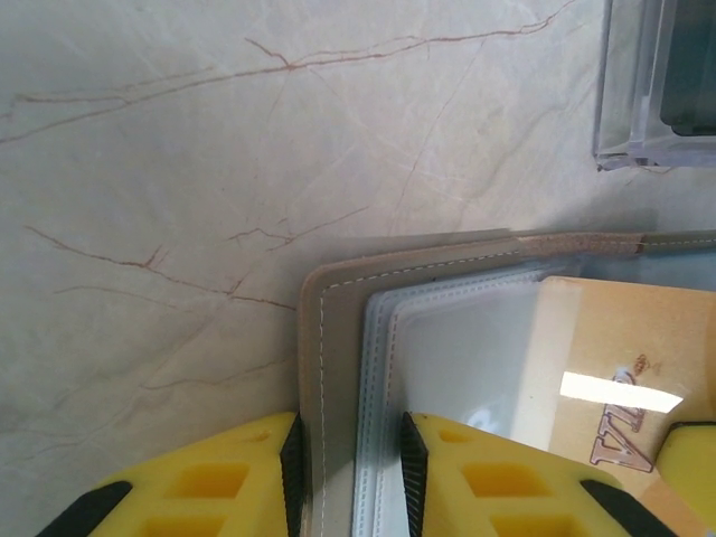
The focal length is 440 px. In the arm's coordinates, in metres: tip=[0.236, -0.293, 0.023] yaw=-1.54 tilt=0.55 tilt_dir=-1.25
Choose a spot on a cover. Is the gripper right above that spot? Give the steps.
Cover: pixel (336, 369)
Going straight down, the gripper lands at: (355, 436)
Offset right in the picture ≈ -0.005 m
Offset up in the picture ≈ 0.018 m
Picture right, in the arm's axes = (cos(yaw), sin(yaw)) = (cos(-1.54), sin(-1.54)) = (0.031, -1.000)
Picture up, in the arm's axes = (-sin(yaw), cos(yaw)) = (1.000, 0.031)
Move = offset right · picture right + offset up · picture up = -0.005 · (0.031, -1.000) + 0.018 · (1.000, 0.031) = (0.018, 0.006) m
New position = tip + move = (0.236, -0.293) + (0.018, 0.006) = (0.254, -0.287) m
Distance to move = √(0.018² + 0.006²) = 0.019 m
Lined up (within 0.02 m)? 0.019 < 0.02, so yes
